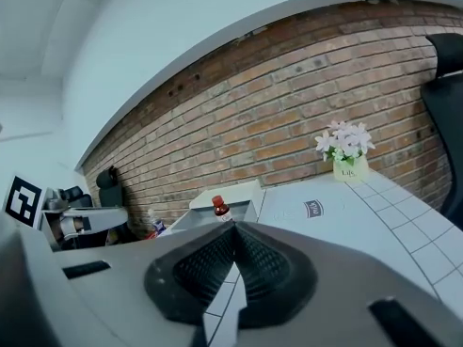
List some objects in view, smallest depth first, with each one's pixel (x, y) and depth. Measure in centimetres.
- brown bottle: [222, 212]; 38.7 cm
- white flower pot: [343, 170]; 40.1 cm
- white storage box: [245, 201]; 42.5 cm
- black office chair: [110, 190]; 104.5 cm

